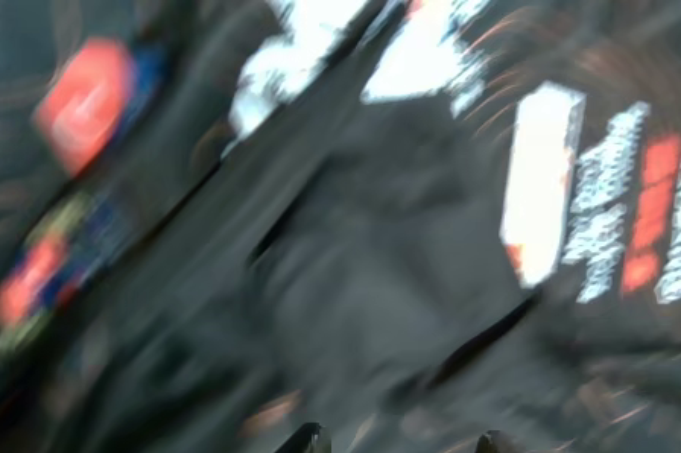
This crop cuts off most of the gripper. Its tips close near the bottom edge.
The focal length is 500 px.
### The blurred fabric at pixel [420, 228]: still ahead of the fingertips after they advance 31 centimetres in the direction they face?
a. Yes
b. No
b

